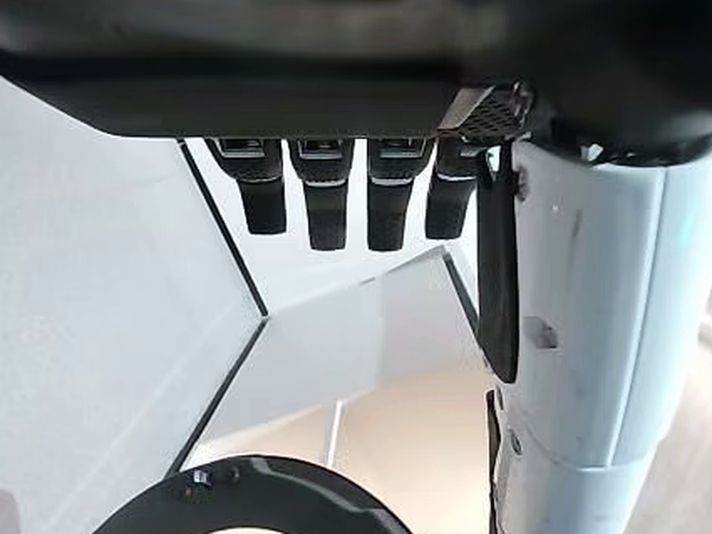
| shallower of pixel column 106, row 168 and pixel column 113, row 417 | pixel column 113, row 417 |
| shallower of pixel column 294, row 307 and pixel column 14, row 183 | pixel column 14, row 183 |
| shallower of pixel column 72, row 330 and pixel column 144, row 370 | pixel column 72, row 330 |
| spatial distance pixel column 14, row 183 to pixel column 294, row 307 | 779 mm |
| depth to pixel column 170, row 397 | 1013 mm |
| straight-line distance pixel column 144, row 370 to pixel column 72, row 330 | 166 mm |
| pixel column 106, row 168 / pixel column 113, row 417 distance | 459 mm |
